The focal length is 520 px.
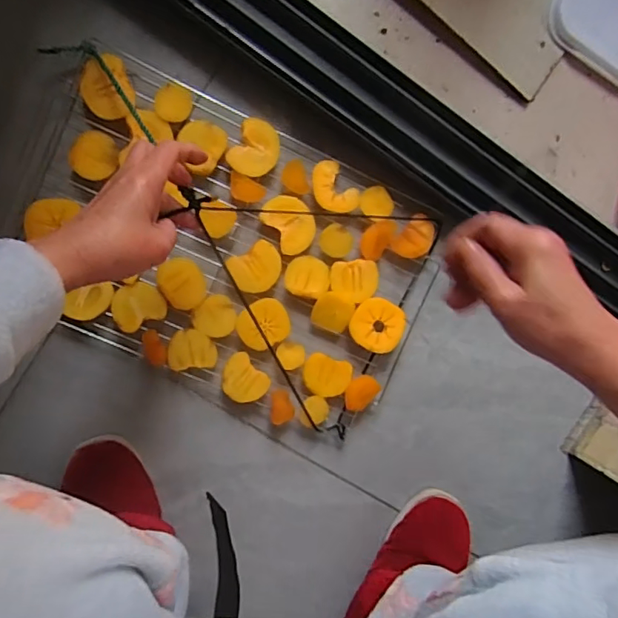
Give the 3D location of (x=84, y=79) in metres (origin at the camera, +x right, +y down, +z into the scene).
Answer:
(-0.230, -0.234, 0.526)

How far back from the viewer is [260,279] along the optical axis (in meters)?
0.564

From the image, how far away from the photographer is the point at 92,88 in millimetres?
526

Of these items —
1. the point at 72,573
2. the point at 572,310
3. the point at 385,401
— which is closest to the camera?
the point at 72,573

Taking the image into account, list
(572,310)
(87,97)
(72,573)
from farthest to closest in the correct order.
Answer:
(87,97)
(572,310)
(72,573)

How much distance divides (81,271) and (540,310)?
0.301 m

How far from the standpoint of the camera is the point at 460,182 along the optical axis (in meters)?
0.575

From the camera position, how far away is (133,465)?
565 mm

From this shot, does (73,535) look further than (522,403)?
No

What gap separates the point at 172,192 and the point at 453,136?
310 mm

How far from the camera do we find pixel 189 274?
555 millimetres

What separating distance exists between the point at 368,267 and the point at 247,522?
34.7 centimetres

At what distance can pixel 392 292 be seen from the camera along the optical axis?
603mm

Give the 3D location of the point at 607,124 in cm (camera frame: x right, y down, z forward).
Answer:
(36.6, -22.6, 63.3)

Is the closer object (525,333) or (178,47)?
(525,333)

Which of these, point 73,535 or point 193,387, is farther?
point 193,387

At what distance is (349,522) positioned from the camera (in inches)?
25.27

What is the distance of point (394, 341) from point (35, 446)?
42.3 centimetres

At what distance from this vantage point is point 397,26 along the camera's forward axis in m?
0.596

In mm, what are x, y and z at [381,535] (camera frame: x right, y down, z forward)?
(90, 281, 640)

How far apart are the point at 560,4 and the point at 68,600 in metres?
0.730

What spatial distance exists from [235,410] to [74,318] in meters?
0.202

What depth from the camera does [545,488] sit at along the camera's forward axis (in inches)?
26.00
